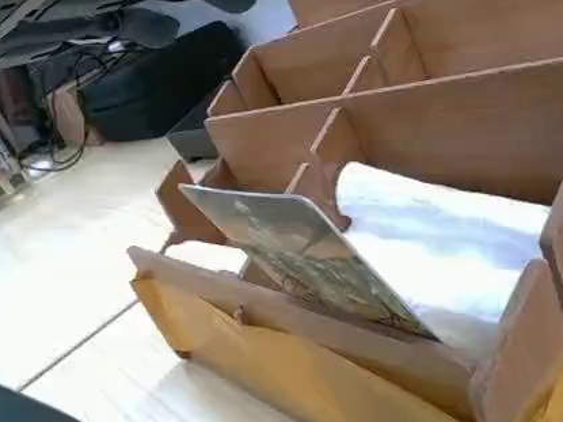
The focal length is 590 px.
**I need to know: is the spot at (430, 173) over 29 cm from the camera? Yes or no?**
no

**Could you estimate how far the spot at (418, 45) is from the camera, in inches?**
9.5 in or so.

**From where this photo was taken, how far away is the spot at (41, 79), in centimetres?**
Looks like 129.1 cm.

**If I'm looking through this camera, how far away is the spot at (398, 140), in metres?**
Somewhere near 0.216 m.

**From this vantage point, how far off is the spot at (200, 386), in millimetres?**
Close to 289 mm.

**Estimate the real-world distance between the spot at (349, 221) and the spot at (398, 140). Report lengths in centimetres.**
Close to 3.7 cm.

